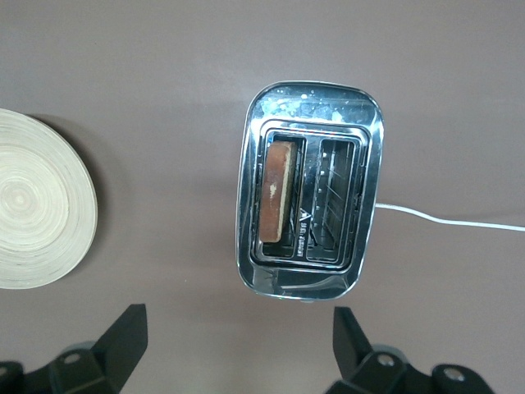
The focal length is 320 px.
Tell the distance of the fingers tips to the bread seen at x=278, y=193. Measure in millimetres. 159
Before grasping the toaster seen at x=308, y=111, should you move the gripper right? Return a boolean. True
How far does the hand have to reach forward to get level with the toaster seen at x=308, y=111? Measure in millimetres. 186
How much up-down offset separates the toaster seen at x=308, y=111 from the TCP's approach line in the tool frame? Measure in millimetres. 131 up
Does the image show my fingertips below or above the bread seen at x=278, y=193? Below
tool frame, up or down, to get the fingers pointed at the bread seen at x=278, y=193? up
